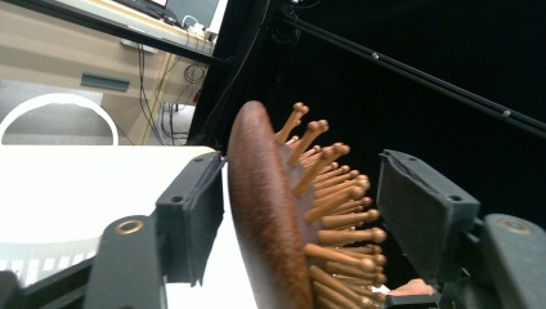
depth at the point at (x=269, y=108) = 62 in
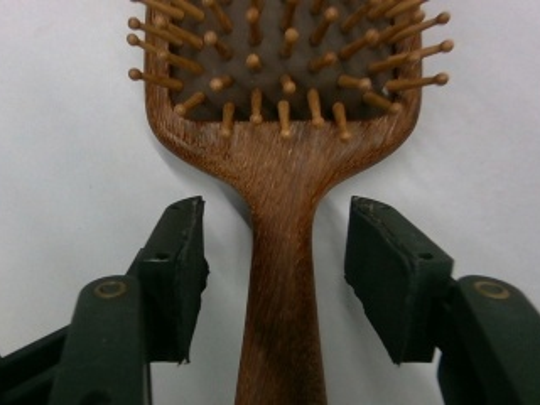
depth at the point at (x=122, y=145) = 5 in
